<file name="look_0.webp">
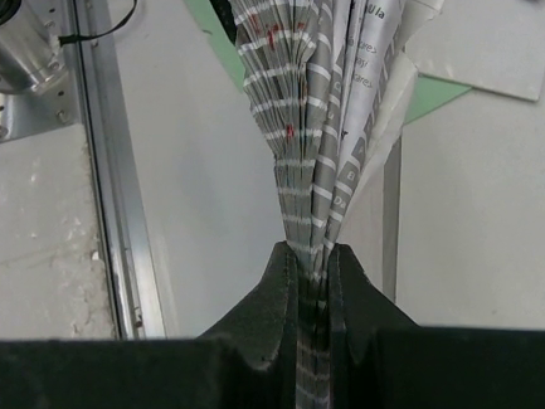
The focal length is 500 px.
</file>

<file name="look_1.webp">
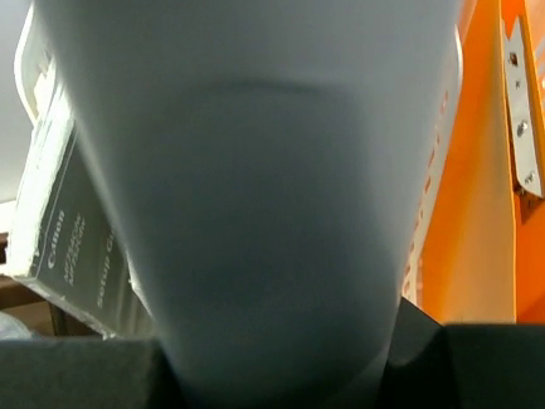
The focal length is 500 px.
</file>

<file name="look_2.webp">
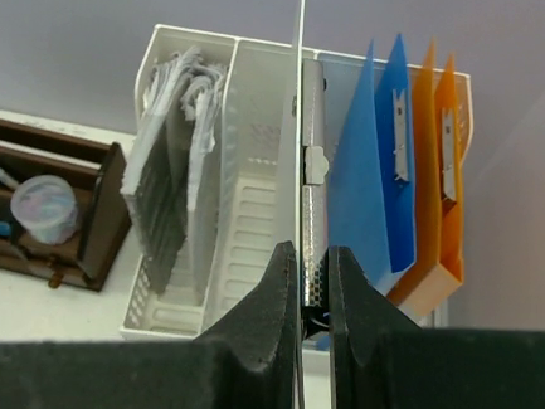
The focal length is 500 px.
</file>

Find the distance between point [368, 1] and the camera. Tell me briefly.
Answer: 0.485 m from the camera.
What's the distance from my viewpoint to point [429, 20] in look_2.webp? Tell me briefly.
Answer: Estimated at 0.488 m.
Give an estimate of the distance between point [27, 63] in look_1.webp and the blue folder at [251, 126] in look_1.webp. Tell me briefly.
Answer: Just about 0.272 m.
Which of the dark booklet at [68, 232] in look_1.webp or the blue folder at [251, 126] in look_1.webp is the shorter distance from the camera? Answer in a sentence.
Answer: It's the blue folder.
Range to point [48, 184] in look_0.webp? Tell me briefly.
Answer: Maybe 0.483 m.
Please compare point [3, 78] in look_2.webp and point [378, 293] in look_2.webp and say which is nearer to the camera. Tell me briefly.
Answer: Should be point [378, 293] in look_2.webp.
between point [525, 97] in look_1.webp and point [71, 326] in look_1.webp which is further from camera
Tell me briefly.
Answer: Point [71, 326] in look_1.webp.
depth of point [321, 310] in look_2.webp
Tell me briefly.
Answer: 0.120 m or so.
